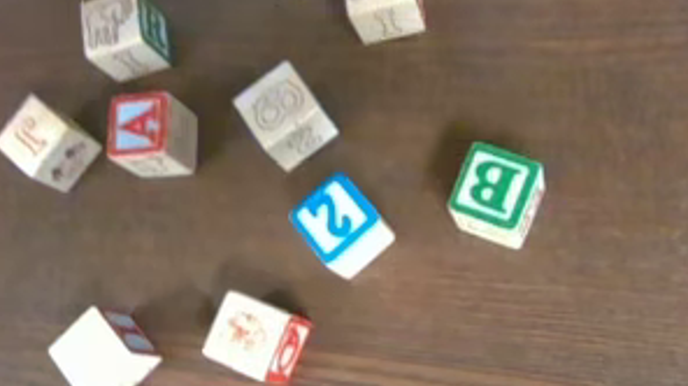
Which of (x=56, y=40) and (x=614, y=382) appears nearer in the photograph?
(x=614, y=382)

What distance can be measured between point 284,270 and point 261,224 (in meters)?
0.026

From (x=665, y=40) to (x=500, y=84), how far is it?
0.072 meters

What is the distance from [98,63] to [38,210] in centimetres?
8.2

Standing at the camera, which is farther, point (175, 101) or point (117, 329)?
point (175, 101)

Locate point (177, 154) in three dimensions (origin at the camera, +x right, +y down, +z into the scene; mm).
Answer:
(-77, -17, 359)

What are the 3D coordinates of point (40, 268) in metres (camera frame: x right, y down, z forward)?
(-0.152, 0.039, 0.383)

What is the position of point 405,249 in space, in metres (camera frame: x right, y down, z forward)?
(0.027, 0.026, 0.332)

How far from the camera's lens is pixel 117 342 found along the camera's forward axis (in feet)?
1.060

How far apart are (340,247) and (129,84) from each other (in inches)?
6.37

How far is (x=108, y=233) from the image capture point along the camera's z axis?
1.239 feet

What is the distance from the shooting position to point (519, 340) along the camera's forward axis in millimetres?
307

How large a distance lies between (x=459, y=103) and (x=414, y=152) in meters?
0.030

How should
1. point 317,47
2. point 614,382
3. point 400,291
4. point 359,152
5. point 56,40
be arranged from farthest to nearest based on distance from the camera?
point 56,40 → point 317,47 → point 359,152 → point 400,291 → point 614,382

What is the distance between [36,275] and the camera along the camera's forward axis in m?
0.383

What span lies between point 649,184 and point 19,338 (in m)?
0.305

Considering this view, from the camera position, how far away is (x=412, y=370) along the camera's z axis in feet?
1.035

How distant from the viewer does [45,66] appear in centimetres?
41.9

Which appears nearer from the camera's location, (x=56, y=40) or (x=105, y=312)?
(x=105, y=312)

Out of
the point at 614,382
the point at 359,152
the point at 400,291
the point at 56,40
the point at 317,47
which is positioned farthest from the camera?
the point at 56,40

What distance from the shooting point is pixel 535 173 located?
0.964 ft

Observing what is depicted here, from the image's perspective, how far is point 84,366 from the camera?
1.065 ft

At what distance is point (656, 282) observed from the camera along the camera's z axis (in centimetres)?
29.8
